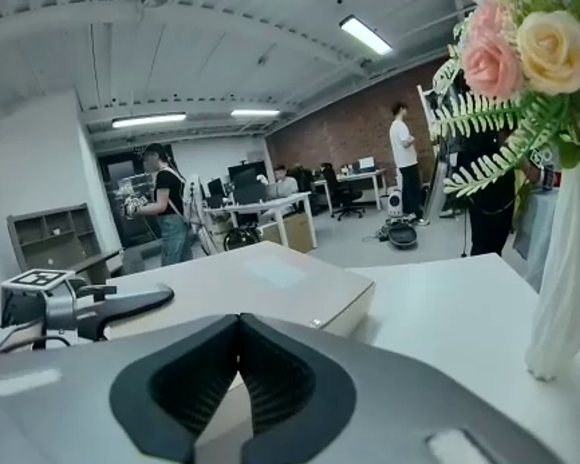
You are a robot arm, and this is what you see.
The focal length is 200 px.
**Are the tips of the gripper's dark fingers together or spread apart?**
Together, at the tips

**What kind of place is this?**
An office or workshop space

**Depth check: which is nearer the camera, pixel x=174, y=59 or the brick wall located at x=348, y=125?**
pixel x=174, y=59

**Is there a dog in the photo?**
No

